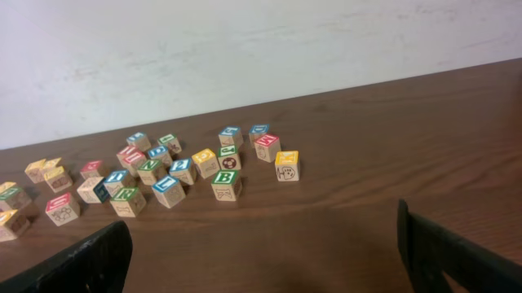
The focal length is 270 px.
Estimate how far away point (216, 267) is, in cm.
27.8
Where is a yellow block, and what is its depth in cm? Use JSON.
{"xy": [287, 158], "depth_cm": 36.6}
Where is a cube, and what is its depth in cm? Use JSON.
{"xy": [167, 188], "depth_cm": 35.9}
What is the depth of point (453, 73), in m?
0.57
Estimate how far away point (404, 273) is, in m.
0.23
